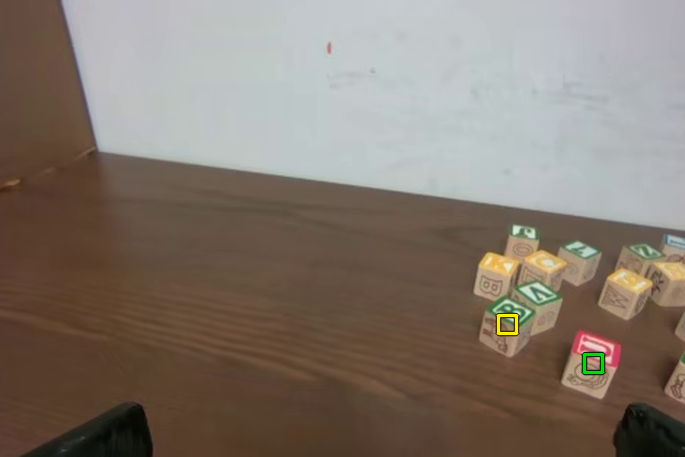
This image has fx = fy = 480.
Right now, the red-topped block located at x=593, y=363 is 27.3 cm from the gripper tips.
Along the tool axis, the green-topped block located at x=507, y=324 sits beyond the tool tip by 22.6 cm.
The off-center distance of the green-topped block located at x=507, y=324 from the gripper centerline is 9.6 cm to the right.
